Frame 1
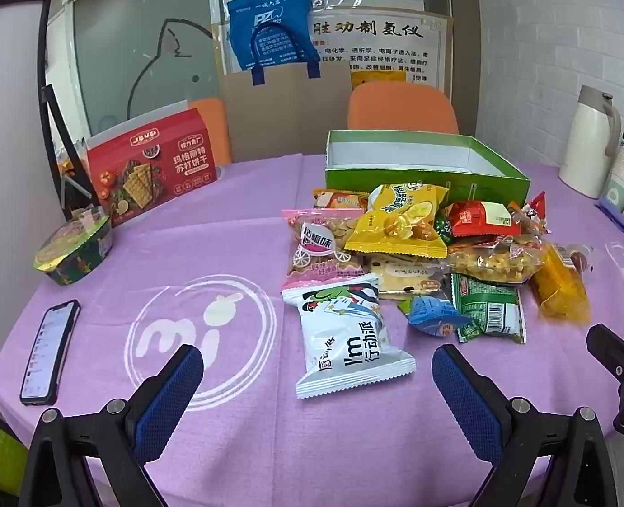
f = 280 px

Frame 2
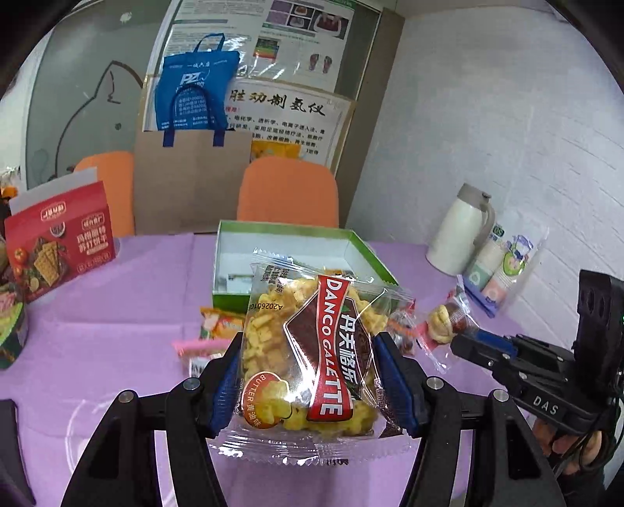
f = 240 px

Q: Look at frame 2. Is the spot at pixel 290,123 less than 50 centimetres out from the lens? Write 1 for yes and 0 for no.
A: 0
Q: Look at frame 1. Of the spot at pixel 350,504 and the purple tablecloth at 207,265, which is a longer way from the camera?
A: The purple tablecloth at 207,265
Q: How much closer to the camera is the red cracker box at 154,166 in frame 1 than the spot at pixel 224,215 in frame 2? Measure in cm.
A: 40.5 centimetres
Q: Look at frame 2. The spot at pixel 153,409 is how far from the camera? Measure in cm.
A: Approx. 6.1 centimetres
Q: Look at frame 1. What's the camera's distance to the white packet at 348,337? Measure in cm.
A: Approx. 16.5 centimetres
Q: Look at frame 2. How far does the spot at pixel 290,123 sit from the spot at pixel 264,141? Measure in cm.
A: Approx. 14.0 centimetres
